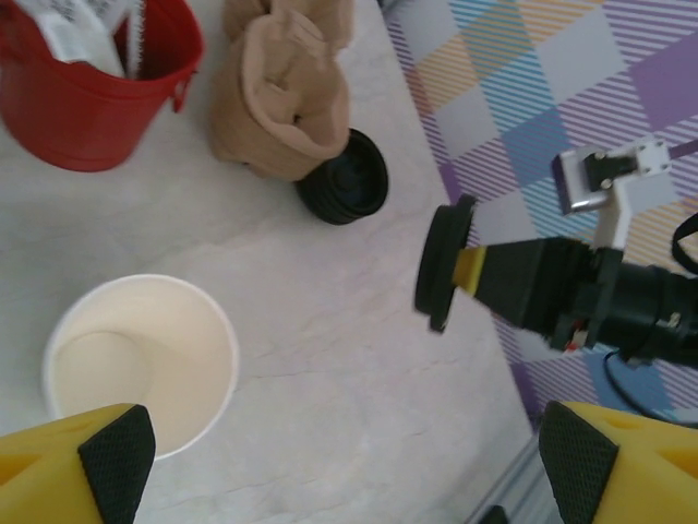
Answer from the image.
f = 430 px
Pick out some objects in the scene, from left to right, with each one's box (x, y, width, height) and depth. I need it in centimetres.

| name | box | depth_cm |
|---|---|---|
| red metal bucket | [0, 0, 204, 171] | 25.3 |
| white packet | [17, 0, 107, 78] | 15.1 |
| white plastic cup | [43, 274, 196, 186] | 28.5 |
| brown fabric bag | [210, 11, 139, 170] | 37.7 |
| black plastic cup | [296, 129, 93, 96] | 43.8 |

